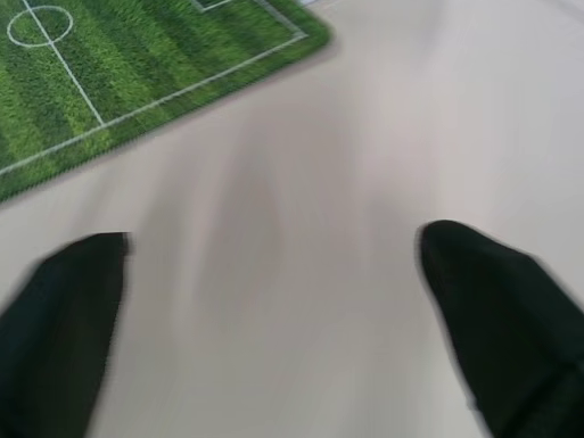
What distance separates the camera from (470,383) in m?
0.09

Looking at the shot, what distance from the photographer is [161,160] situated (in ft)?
0.59

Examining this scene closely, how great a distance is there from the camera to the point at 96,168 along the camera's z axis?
177mm

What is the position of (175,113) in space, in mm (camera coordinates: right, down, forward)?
(-51, -47, 195)

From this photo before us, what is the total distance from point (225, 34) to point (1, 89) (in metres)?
0.11

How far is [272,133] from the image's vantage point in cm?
19.0

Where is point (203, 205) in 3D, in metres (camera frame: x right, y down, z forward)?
(-0.034, -0.005, 0.169)

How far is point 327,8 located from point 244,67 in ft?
0.21

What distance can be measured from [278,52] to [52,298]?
7.15 inches

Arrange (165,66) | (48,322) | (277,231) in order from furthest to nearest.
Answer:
(165,66) → (277,231) → (48,322)

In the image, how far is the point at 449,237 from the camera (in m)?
0.10

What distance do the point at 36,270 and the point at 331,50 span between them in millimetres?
184

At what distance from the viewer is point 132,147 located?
0.18m

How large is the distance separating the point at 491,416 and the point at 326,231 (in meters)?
0.09

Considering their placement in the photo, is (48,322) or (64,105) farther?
(64,105)

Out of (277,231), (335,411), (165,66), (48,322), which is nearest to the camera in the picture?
(48,322)

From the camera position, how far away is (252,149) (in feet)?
0.61

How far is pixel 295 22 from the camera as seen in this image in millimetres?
231

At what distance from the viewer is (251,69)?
0.21 m

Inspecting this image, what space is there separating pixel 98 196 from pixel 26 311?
116 millimetres

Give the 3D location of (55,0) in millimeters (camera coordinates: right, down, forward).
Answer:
(-136, -125, 243)

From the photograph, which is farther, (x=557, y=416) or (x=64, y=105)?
(x=64, y=105)

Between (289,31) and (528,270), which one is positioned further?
(289,31)
